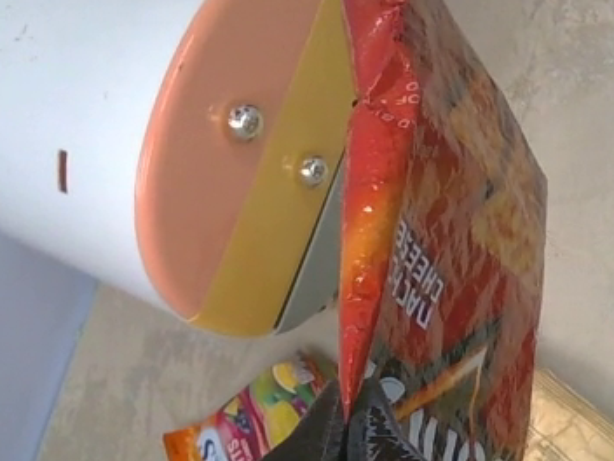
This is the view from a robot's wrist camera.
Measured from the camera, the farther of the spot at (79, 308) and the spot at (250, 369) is the spot at (79, 308).
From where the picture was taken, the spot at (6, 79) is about 39.8 centimetres away.
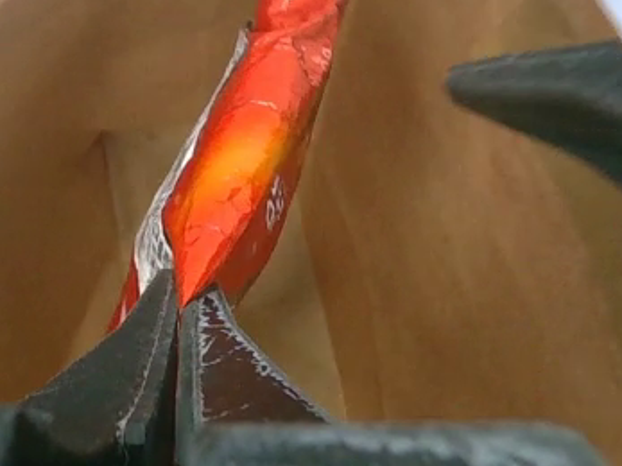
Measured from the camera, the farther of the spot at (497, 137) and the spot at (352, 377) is the spot at (352, 377).
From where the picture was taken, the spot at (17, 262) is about 28.2 centimetres away.
